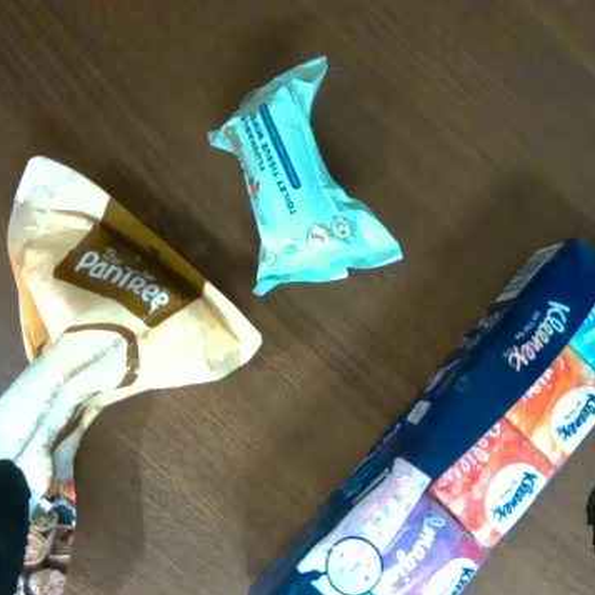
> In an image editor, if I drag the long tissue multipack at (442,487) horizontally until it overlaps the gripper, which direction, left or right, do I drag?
left
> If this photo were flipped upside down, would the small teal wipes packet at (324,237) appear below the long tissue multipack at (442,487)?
yes
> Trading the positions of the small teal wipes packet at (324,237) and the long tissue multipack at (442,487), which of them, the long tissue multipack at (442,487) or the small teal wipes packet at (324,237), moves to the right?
the small teal wipes packet
